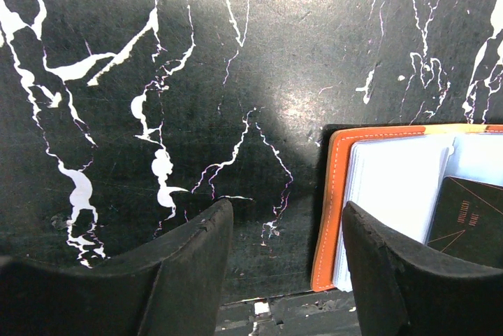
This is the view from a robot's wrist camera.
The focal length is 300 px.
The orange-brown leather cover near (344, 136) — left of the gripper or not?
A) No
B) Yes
A) No
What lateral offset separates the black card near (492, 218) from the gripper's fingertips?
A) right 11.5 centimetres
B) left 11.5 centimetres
A) right 11.5 centimetres
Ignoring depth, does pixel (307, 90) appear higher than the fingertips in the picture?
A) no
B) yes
B) yes
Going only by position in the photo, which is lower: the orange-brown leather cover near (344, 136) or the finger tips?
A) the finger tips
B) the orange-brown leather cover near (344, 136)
A) the finger tips
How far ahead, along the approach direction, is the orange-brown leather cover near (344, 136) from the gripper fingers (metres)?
0.024 metres
